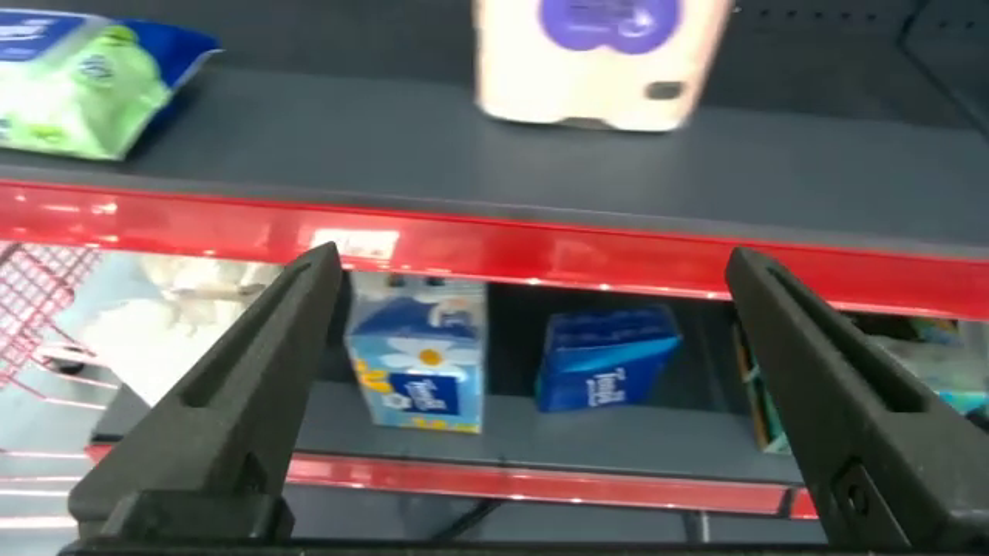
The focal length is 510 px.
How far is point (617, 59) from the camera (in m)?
0.325
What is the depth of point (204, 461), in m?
0.068
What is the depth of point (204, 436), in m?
0.072
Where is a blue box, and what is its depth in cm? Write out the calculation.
Position in the image: (603, 363)
Edge pixels: (541, 364), (675, 351)
Size in the image = sqrt((675 - 541)**2 + (364 - 351)**2) = 135 px
True size ~ 15.6 cm
Distance = focal length * true size / size in the image = 510 * 15.6 / 135 = 58.9 cm
